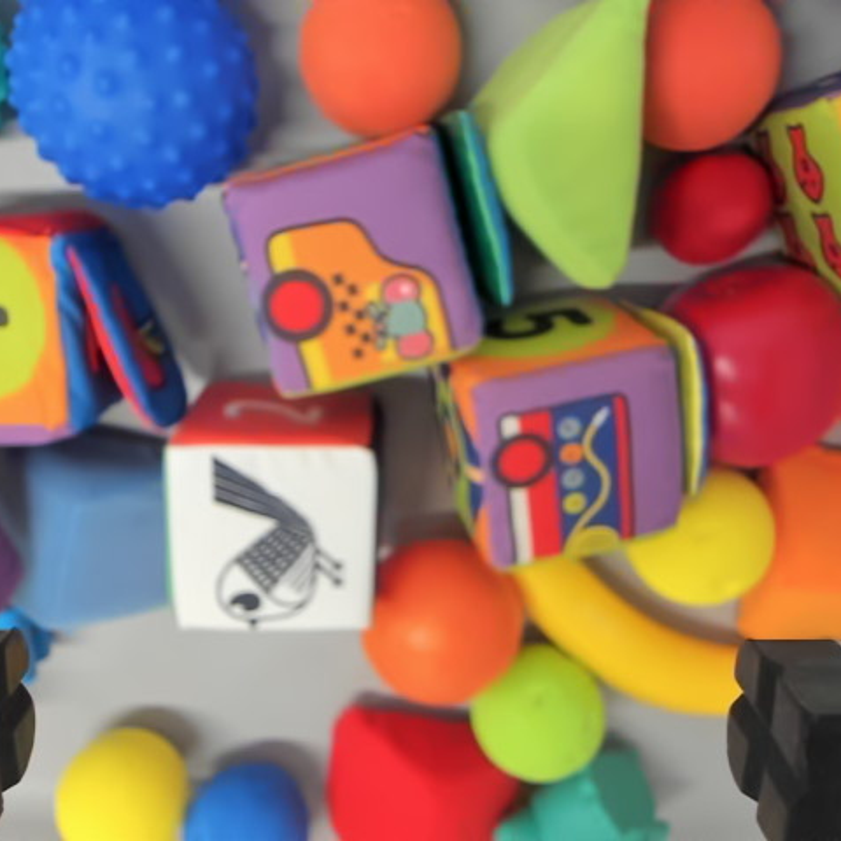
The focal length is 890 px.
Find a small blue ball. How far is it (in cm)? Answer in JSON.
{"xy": [246, 806], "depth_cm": 41.8}
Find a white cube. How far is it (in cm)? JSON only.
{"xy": [272, 512], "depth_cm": 33.4}
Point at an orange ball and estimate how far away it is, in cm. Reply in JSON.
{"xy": [381, 62], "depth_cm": 30.6}
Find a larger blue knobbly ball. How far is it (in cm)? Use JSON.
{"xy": [132, 91], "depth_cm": 28.7}
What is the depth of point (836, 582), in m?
0.389
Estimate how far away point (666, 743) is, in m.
0.460
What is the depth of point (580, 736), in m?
0.396
